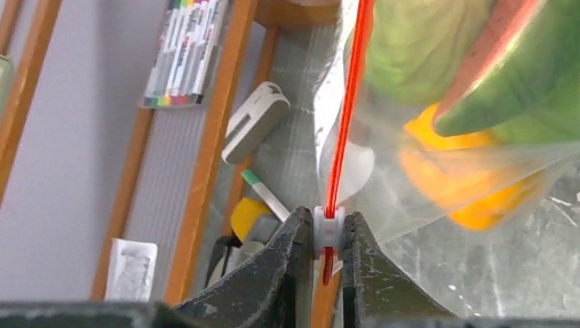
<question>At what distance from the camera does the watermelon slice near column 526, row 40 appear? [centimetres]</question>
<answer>About 19.8 centimetres.</answer>
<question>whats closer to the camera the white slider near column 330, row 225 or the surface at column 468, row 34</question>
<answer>The white slider near column 330, row 225.</answer>
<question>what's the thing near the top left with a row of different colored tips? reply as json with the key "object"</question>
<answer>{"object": "set of colored markers or pens"}</answer>
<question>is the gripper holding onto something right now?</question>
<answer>yes, it is</answer>
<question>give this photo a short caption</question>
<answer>robot gripper pinching a zip bag's slider</answer>
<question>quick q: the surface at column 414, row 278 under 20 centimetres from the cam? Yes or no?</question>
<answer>No.</answer>
